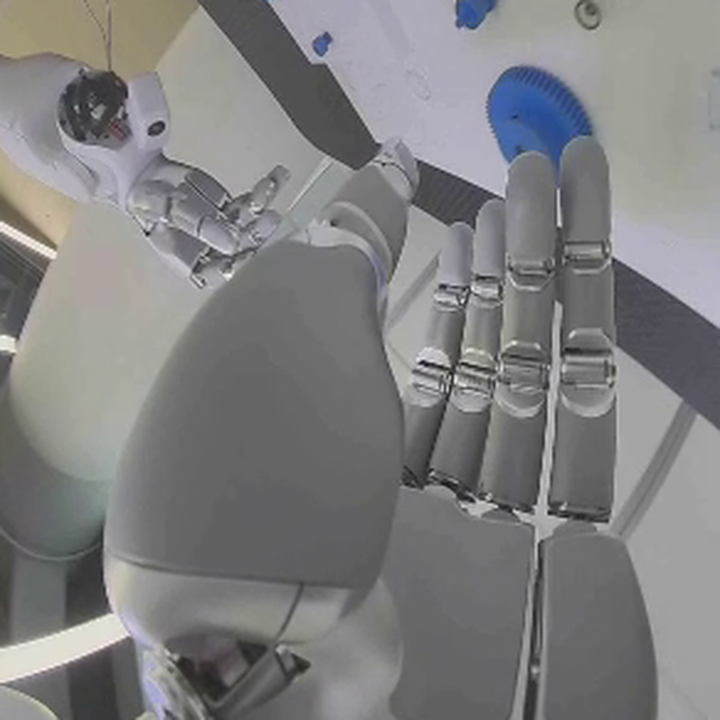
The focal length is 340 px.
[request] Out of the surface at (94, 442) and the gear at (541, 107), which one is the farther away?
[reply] the surface at (94, 442)
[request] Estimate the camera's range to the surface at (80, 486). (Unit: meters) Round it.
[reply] about 1.40 m
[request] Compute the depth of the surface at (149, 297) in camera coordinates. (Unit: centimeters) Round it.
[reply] about 123 cm
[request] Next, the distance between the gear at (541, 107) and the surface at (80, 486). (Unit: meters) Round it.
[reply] about 2.13 m
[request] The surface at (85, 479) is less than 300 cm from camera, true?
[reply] yes
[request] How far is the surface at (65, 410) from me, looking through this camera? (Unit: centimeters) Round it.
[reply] about 124 cm
